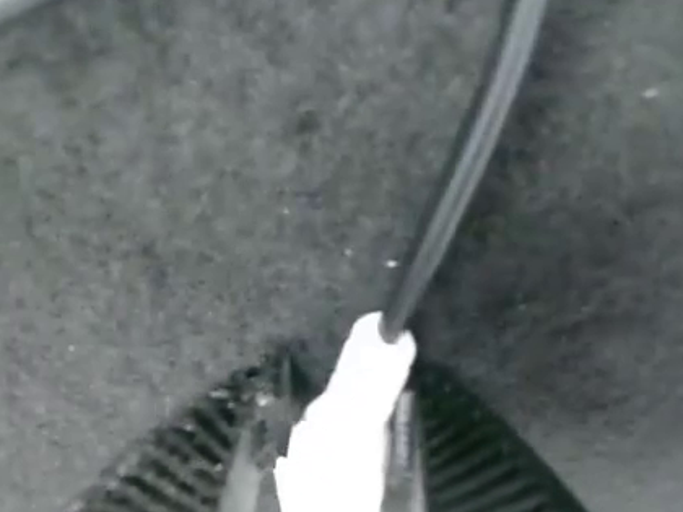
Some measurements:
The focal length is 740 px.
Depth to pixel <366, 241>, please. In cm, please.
10.5 centimeters

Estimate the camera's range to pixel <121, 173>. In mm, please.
104 millimeters

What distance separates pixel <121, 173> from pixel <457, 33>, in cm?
5.0 centimeters

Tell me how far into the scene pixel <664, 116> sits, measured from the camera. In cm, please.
8.7 centimeters

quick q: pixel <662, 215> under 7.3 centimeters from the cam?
No

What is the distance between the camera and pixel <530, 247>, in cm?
10.1 centimeters

